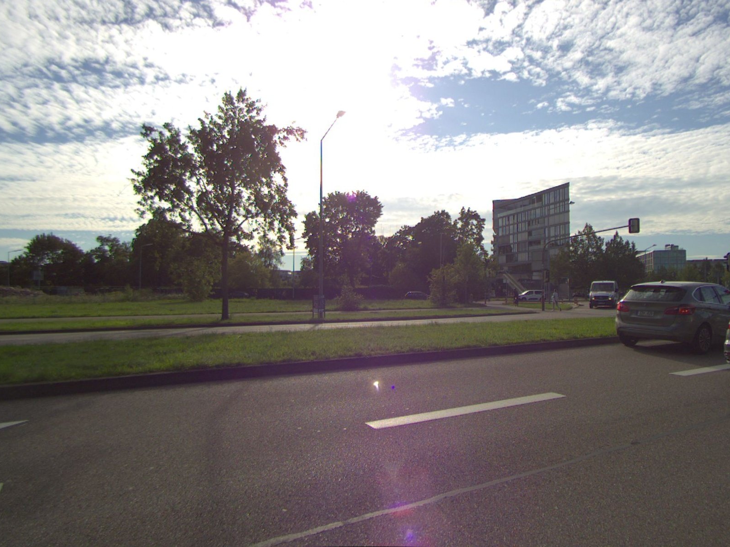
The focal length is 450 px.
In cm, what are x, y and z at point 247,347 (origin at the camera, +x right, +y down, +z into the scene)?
(-216, 129, 825)

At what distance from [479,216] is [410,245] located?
13.1 metres

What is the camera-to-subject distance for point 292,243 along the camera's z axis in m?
22.9

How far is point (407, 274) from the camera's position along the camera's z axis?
79490 millimetres

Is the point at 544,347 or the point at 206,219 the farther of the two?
the point at 206,219

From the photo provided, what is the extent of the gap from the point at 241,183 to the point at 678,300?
19220 millimetres

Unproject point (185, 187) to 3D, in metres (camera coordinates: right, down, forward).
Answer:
(-7.96, -3.67, 20.08)

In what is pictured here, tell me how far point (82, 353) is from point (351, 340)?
15.8 ft

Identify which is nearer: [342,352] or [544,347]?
[342,352]

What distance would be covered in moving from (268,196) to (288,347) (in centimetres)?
1538

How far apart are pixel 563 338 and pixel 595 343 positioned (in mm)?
794

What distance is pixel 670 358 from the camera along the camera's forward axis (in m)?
8.92

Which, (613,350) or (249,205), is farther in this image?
(249,205)

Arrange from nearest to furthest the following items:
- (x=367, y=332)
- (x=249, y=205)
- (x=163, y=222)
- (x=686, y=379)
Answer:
(x=686, y=379)
(x=367, y=332)
(x=163, y=222)
(x=249, y=205)

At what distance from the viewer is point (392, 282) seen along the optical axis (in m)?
76.1

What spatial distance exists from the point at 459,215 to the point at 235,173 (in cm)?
5956

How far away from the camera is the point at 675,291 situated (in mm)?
9818

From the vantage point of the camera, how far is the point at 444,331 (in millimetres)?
10876

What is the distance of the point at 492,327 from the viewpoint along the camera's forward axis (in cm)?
1206

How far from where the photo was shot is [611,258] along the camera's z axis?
78.3 metres

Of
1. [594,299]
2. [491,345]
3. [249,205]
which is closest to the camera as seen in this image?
[491,345]

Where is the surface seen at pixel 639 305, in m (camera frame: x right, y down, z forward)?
(6.44, 0.72, 10.42)

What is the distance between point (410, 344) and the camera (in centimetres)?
884
